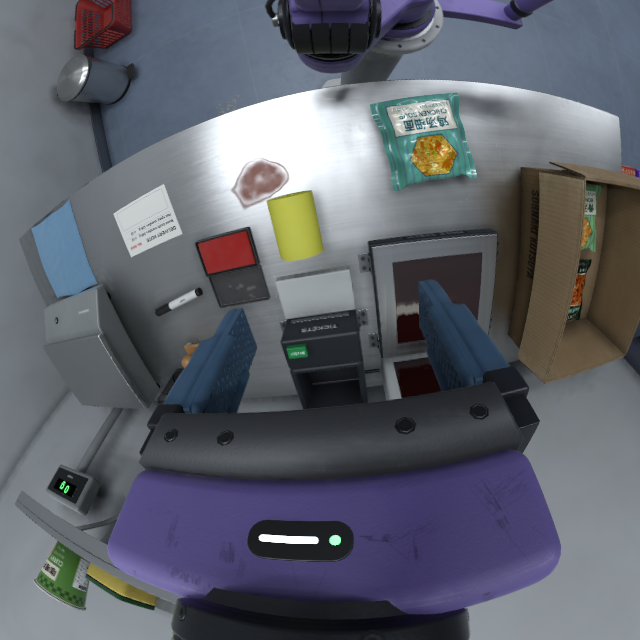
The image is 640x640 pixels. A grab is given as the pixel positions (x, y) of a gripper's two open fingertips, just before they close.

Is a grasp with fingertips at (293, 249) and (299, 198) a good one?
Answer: No

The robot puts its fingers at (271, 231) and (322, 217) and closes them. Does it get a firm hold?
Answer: Yes

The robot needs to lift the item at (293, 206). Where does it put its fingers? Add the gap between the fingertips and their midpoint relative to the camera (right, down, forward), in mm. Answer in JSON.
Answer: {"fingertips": [[269, 230], [324, 219]], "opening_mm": 90, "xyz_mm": [-37, -148, 423]}

